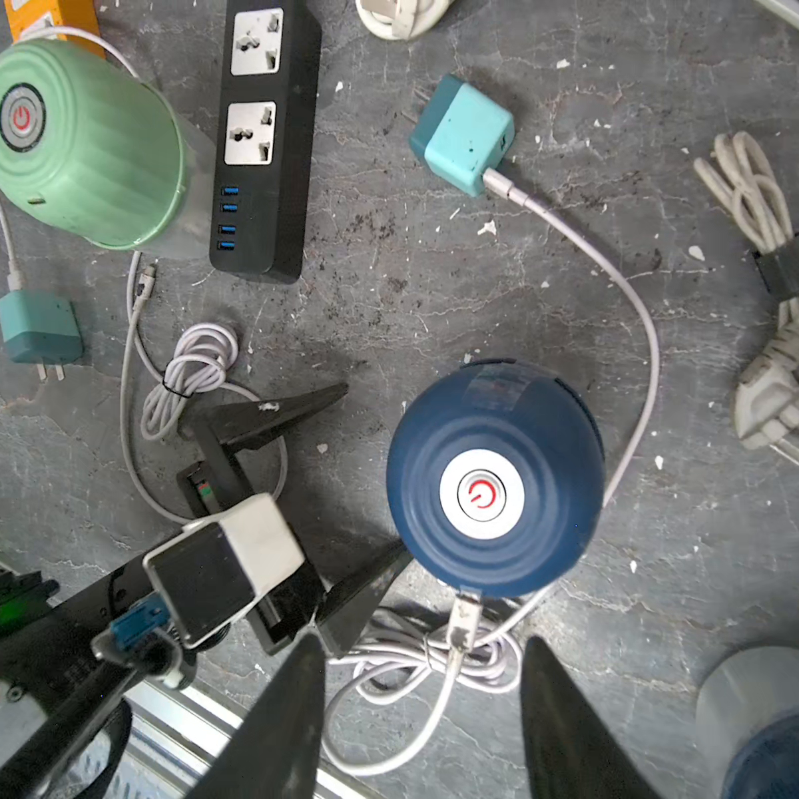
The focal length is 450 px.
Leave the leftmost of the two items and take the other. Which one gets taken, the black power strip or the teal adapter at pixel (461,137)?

the teal adapter

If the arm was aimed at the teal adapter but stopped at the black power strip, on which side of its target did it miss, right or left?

left

